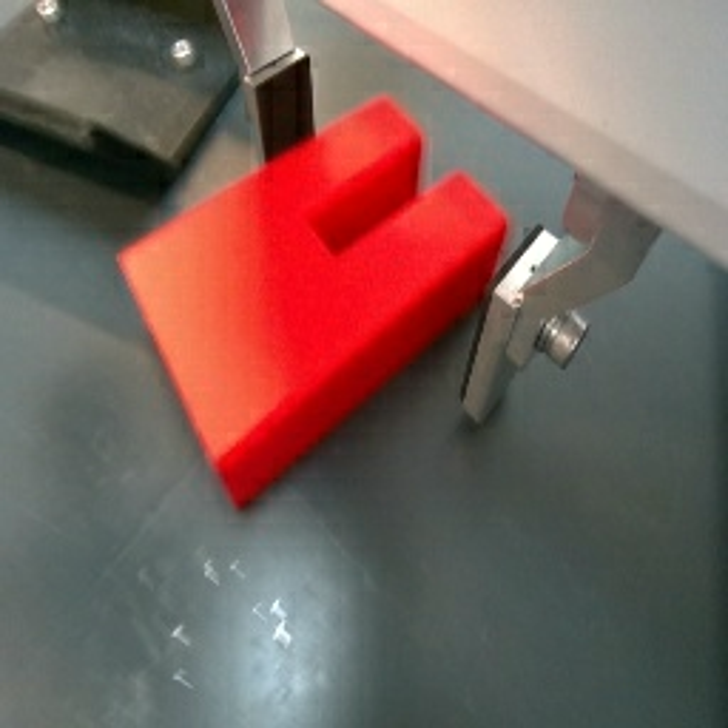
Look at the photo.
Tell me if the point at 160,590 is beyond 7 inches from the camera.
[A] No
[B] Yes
A
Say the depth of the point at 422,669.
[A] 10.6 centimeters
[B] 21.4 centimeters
A
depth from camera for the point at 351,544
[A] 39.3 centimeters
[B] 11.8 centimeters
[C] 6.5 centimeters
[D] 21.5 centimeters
B
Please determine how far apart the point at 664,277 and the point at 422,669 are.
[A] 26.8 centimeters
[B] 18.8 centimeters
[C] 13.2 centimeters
C
